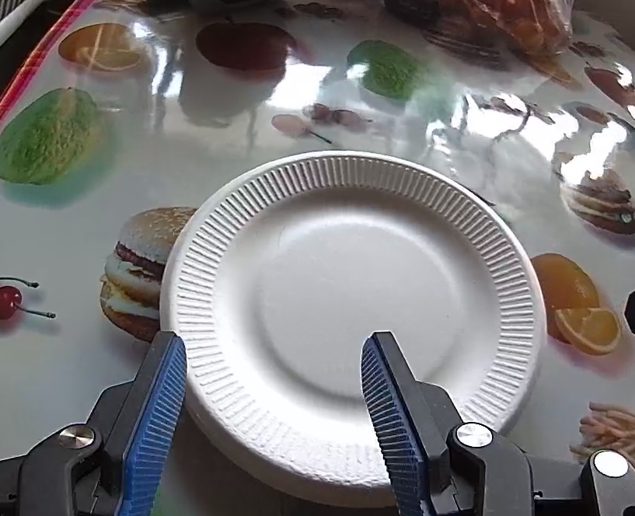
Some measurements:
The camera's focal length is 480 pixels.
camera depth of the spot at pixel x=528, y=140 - 35 cm.
